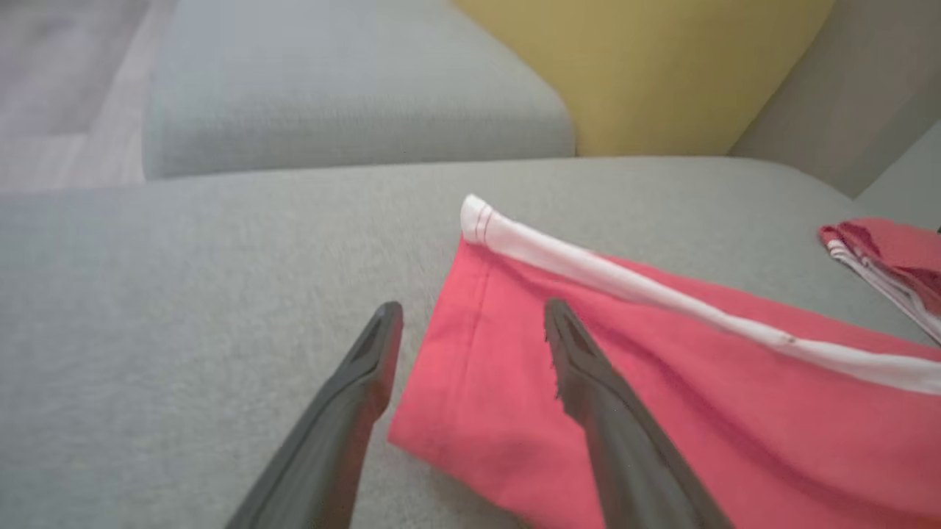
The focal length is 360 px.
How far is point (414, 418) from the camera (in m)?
0.13
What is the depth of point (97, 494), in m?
0.11
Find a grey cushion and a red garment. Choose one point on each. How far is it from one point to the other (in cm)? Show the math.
Grey cushion: pixel (305, 83), depth ≈ 38.7 cm
Red garment: pixel (809, 443), depth ≈ 14.5 cm
Difference across the image ≈ 43.0 cm
Depth difference = 38.7 − 14.5 = 24.2 cm
Straight-line distance = √(difference across the image² + depth difference²) = √(43.0² + 24.2²) = 49.3 cm
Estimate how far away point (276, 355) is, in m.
0.15
